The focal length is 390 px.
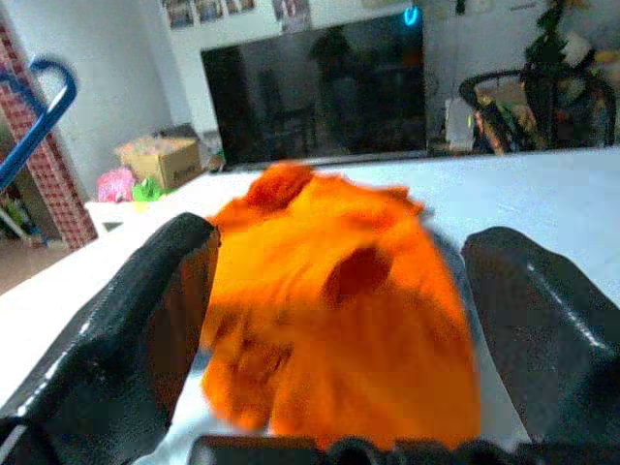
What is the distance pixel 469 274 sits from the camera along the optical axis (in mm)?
103

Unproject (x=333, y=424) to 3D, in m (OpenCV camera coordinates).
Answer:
(0.011, 0.096, 0.191)

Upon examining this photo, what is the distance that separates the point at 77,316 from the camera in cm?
6.4

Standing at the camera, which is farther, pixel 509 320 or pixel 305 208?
pixel 305 208

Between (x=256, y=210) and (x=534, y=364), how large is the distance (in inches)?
12.55

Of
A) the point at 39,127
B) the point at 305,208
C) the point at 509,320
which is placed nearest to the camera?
the point at 509,320

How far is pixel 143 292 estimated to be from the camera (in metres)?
0.066

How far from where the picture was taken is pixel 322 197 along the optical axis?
1.140 ft

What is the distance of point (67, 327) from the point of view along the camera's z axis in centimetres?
6.3

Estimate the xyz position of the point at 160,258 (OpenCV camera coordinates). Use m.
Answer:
(-0.028, 0.006, 0.073)

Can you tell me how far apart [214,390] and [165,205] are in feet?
1.793

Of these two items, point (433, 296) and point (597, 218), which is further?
point (597, 218)

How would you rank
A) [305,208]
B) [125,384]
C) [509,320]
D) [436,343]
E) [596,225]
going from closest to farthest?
[125,384] → [509,320] → [436,343] → [305,208] → [596,225]

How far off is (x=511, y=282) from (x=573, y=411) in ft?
0.082

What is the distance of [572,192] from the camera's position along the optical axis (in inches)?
19.56

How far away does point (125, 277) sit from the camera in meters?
0.069

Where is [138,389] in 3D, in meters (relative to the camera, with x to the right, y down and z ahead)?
(-0.028, 0.026, 0.063)

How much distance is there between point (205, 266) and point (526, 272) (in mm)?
67

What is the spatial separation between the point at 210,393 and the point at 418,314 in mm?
134

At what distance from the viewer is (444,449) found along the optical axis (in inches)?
2.18

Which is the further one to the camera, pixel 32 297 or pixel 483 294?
pixel 32 297

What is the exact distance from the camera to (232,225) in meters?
0.352

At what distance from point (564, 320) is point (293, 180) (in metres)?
0.328
